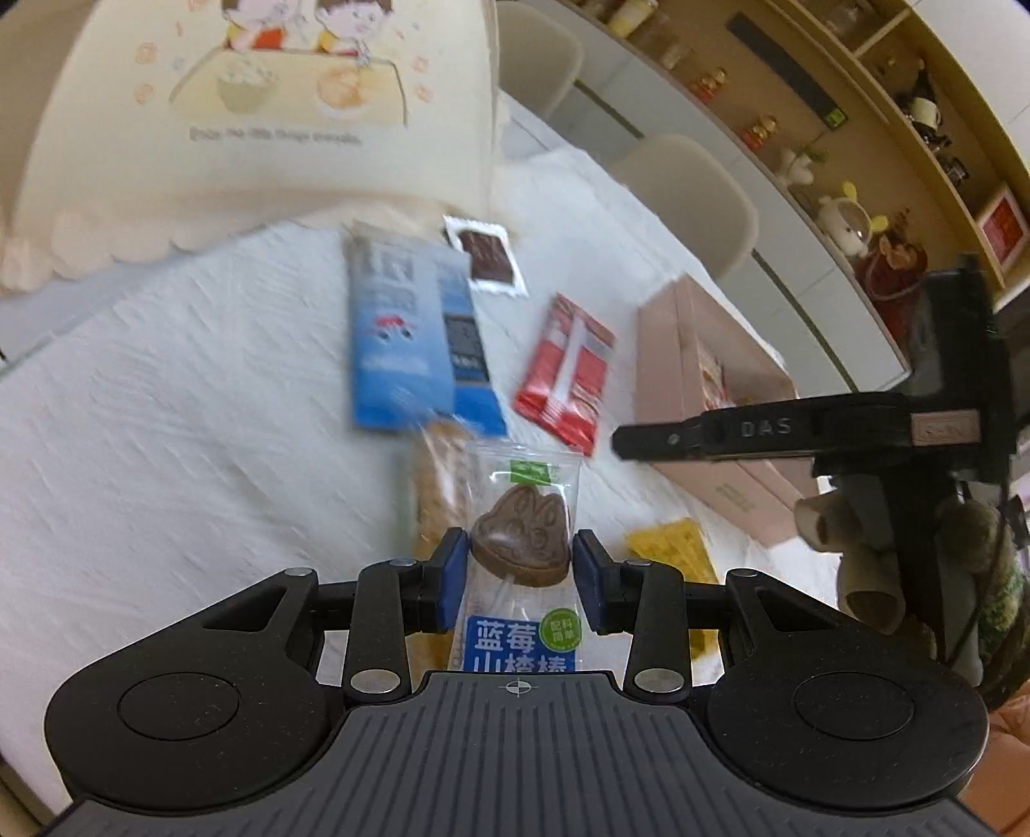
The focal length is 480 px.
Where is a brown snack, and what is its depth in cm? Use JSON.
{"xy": [520, 539], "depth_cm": 13.4}
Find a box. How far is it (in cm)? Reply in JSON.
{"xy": [756, 495], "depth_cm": 37.3}
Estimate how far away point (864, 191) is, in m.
1.122
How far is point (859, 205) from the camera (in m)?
1.119
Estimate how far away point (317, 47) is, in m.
0.218
